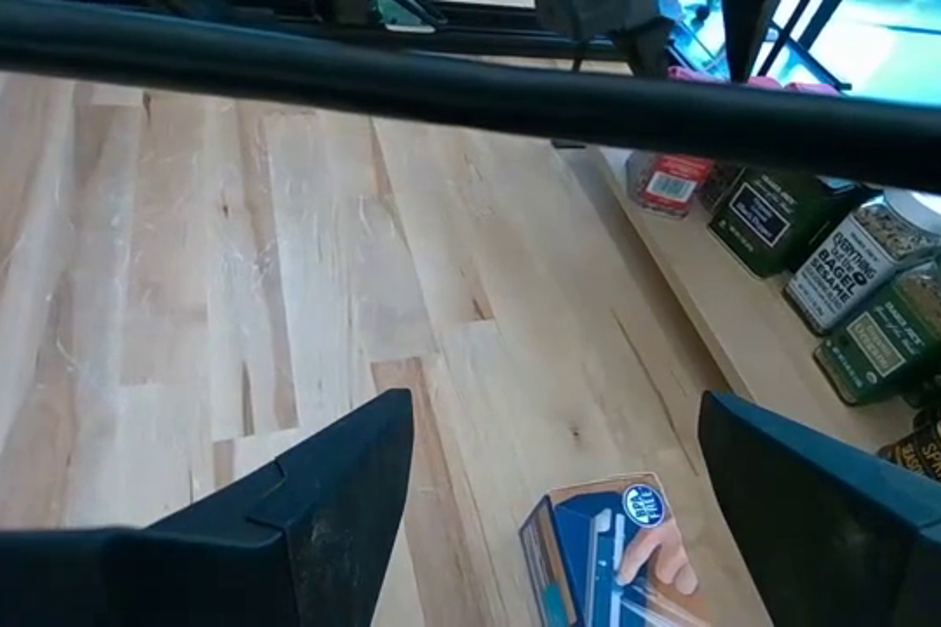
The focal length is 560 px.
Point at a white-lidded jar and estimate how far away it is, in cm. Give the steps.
Pixel: (893, 232)
Endpoints: (853, 210), (896, 271)
Size in pixels = √((896 − 853)² + (271 − 210)²) = 75 px
Physical size ≈ 4.3 cm
Distance from the camera = focal length × physical size / size in pixels = 560 × 4.3 / 75 = 32.1 cm
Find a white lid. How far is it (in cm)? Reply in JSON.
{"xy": [940, 215], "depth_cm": 29.3}
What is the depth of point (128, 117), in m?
0.427
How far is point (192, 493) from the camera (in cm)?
27.4
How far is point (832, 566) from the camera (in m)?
0.070
